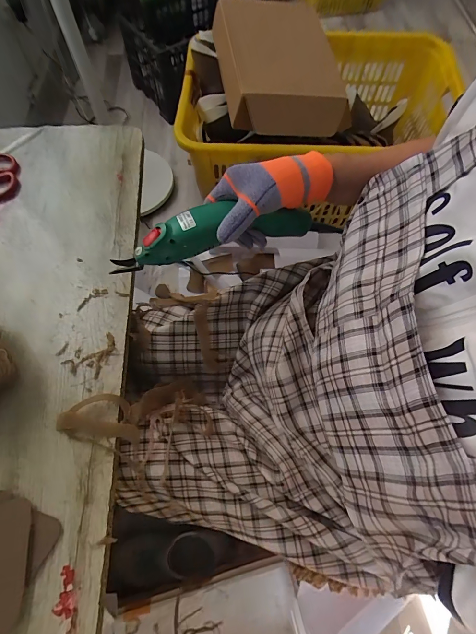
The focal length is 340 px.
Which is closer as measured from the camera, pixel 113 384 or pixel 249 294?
pixel 113 384

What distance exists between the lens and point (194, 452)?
386 mm

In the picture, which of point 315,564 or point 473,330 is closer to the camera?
point 473,330

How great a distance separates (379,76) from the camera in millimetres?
1124

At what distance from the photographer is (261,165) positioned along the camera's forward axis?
0.37m

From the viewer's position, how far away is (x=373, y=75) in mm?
1114

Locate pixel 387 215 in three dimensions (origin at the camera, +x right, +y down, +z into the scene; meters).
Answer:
(0.117, -0.079, 0.267)

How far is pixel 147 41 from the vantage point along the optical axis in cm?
123.2

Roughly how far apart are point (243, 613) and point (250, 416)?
0.57 metres

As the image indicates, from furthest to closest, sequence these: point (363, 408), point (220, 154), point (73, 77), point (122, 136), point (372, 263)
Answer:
point (73, 77), point (220, 154), point (122, 136), point (372, 263), point (363, 408)

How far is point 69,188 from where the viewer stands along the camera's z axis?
22.56 inches

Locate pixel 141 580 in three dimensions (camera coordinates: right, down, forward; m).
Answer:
(-0.208, 0.569, 0.734)

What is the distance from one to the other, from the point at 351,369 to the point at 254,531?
0.24m

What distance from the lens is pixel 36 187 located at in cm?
56.6

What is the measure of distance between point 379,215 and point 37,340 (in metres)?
0.42

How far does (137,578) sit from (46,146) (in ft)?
2.91

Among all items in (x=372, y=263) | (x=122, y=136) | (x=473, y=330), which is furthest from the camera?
(x=122, y=136)

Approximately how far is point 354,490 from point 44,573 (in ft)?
1.02

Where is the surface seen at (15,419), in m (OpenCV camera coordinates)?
(-0.259, 0.119, 0.396)

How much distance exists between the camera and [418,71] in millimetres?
1128

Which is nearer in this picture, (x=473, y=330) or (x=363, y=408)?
(x=473, y=330)

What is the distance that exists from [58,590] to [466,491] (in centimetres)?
37.0

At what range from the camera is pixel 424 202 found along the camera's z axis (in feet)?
0.80
